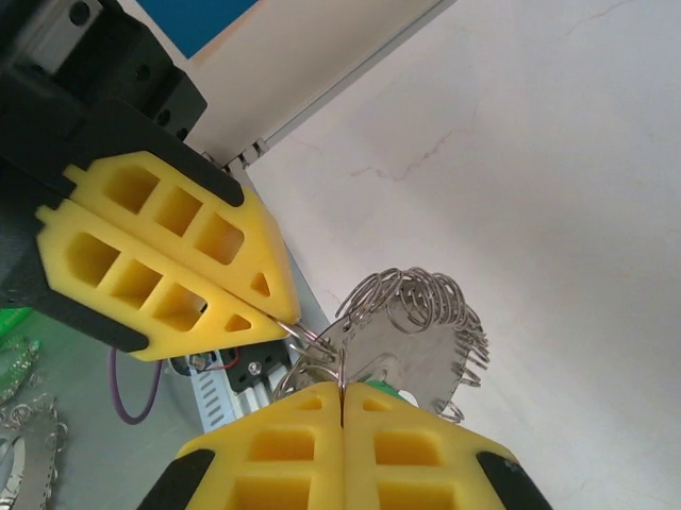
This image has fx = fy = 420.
Q: Give me the depth of the point at x=101, y=306. Roughly is fine.
A: roughly 4 inches
Q: closer one? the point at x=134, y=342 / the point at x=344, y=170
A: the point at x=134, y=342
Q: How far is the point at x=246, y=89 from me, looking through this camera? Roughly is fine.
A: roughly 25 inches
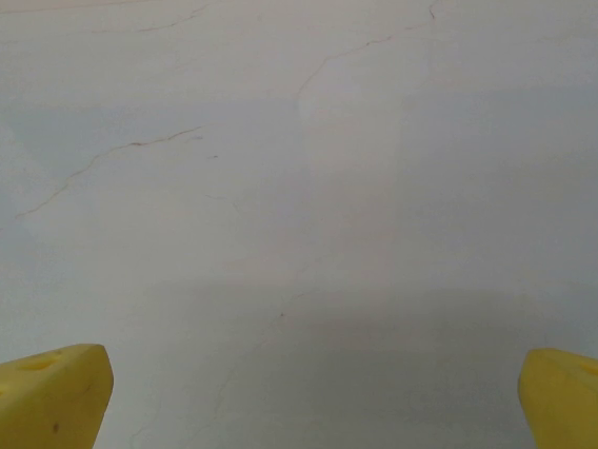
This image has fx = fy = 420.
Q: Give me the depth of the point at x=285, y=200. Roughly is fine.
A: roughly 9 inches
Q: closer one? the point at x=552, y=51 / the point at x=419, y=259
A: the point at x=419, y=259
Q: How far is the point at x=476, y=3 from me, looking through this camera? Roughly is fine.
A: roughly 13 inches
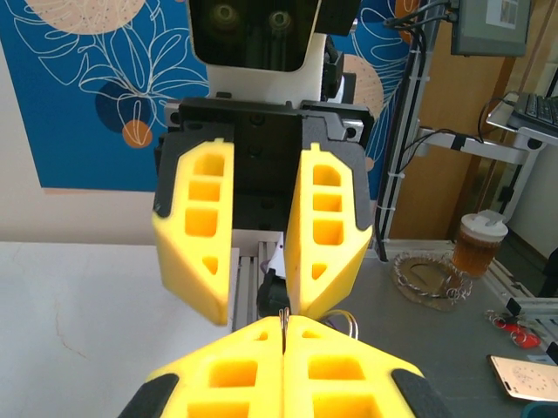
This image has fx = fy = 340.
Q: Give me the depth of the point at x=204, y=335. Roughly is fine.
A: roughly 23 inches
Q: closer one? the point at x=414, y=116 / the point at x=282, y=67
A: the point at x=282, y=67
Q: How far is the point at x=235, y=294 from me, looking through this camera? Roughly is fine.
A: roughly 27 inches
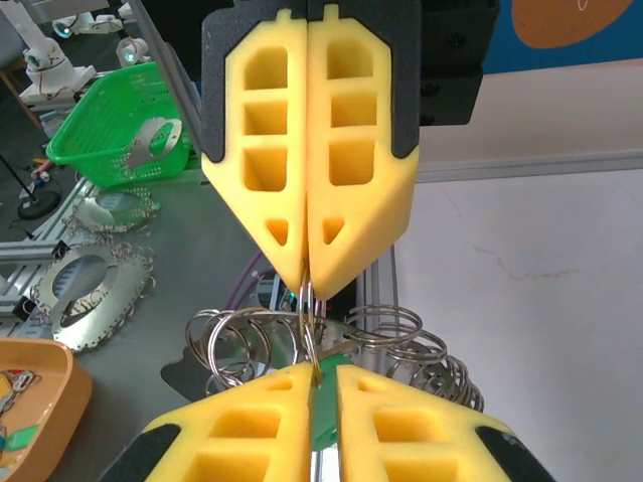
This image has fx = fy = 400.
Q: Give me the depth of the point at x=314, y=139. Roughly is fine.
A: roughly 3 inches
Q: closer one? the point at x=501, y=172 / the point at x=438, y=285
A: the point at x=438, y=285
Q: How far is the point at x=496, y=39 from me, looking through this camera? Roughly is fine.
A: roughly 23 inches
